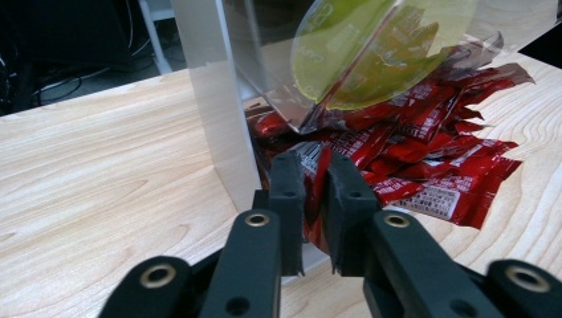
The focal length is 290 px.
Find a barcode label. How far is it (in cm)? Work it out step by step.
Pixel: (434, 202)
Opposite edges: (423, 212), (430, 186)
Apparent span = √((430 − 423)² + (212 − 186)²) = 27 px
True span ≈ 1.2 cm
Distance = focal length × true span / apparent span = 290 × 1.2 / 27 = 12.9 cm
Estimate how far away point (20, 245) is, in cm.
21.0
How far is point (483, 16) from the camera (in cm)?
8.4
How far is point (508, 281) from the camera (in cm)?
5.4
